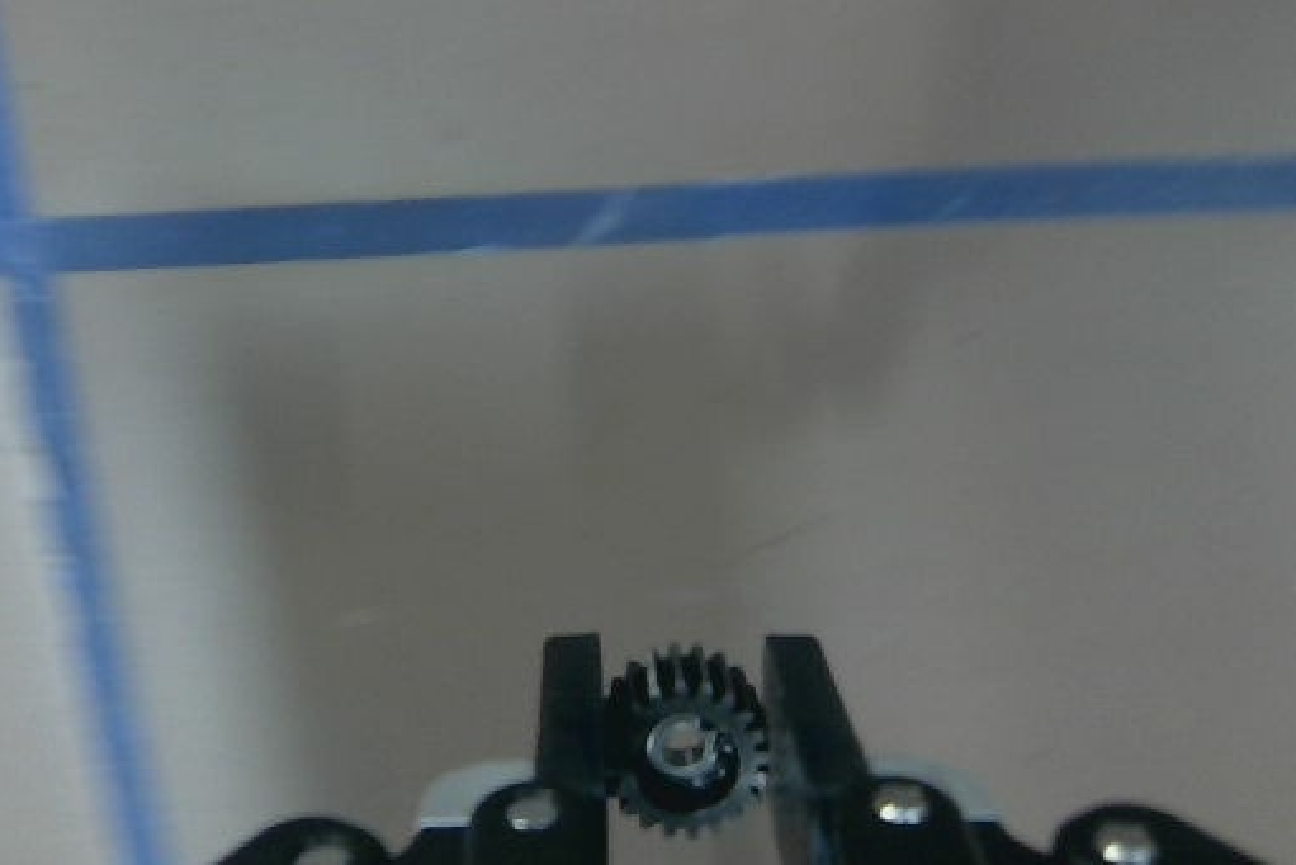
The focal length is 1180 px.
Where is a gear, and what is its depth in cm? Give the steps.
Position in the image: (688, 731)
Endpoints: (680, 652), (696, 832)
Apparent size = √((696 - 680)² + (832 - 652)²) = 181 px
Physical size ≈ 2.2 cm
Depth = focal length · physical size / apparent size = 1180 · 2.2 / 181 = 14.3 cm
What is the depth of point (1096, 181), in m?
0.20
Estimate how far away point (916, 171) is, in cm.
20.4
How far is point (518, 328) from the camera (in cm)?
21.0
